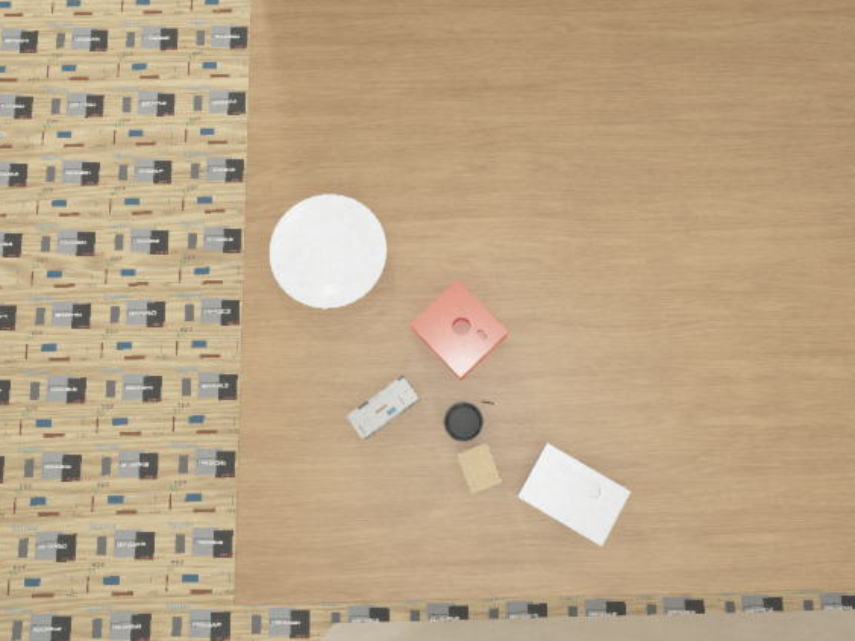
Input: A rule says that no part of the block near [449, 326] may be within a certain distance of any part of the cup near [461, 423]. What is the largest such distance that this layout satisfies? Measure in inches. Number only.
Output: 1.1
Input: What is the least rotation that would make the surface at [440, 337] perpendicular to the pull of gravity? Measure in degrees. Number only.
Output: 0
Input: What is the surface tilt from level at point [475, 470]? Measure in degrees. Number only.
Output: 0
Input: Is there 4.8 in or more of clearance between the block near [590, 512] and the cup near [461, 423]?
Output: no
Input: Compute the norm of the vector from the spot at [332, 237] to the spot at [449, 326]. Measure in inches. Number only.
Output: 7.9
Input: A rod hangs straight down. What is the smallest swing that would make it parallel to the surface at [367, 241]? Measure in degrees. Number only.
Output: 64
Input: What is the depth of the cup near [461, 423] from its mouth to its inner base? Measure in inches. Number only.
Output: 2.2
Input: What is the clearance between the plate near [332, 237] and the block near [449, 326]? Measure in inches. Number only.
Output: 2.8
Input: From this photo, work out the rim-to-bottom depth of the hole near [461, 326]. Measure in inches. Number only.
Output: 1.1
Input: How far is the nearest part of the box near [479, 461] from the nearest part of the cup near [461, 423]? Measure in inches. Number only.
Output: 0.4
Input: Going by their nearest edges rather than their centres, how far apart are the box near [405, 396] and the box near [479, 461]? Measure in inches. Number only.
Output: 3.1
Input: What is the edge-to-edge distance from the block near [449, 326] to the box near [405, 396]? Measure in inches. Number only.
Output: 1.9
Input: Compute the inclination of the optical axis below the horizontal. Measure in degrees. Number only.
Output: 81
